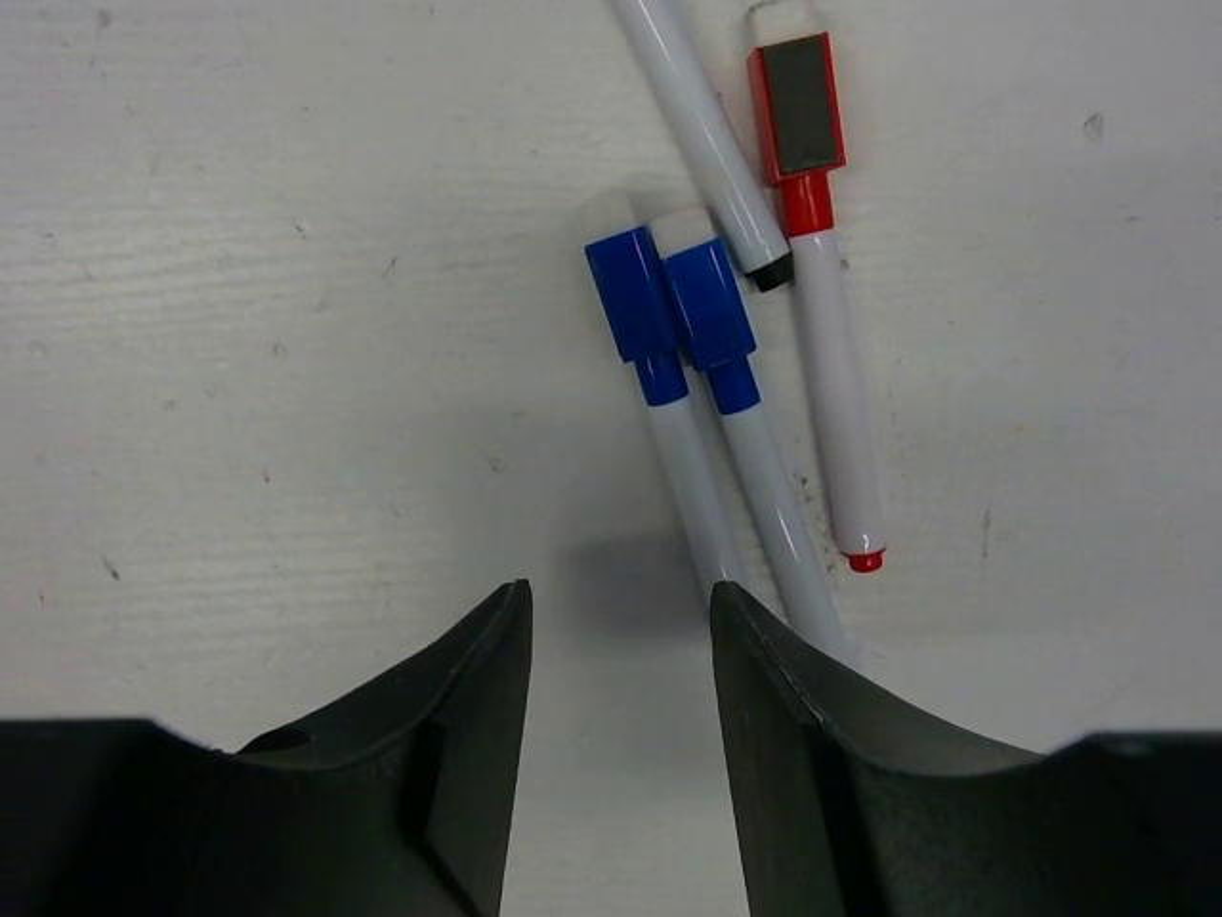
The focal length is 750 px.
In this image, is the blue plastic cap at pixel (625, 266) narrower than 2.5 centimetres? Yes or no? Yes
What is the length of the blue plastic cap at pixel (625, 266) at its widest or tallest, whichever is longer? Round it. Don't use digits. Three centimetres
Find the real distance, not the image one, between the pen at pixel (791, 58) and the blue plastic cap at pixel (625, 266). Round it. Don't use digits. Five centimetres
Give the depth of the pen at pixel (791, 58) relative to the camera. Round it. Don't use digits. Thirteen centimetres
